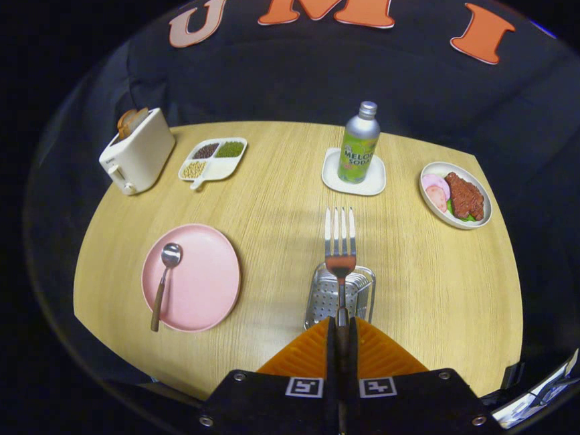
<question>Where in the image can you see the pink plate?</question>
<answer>(205,282)</answer>
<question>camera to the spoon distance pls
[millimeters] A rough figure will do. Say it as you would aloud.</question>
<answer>Three hundred twenty-three millimetres</answer>
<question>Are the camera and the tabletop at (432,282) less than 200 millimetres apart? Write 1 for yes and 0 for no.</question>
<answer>0</answer>
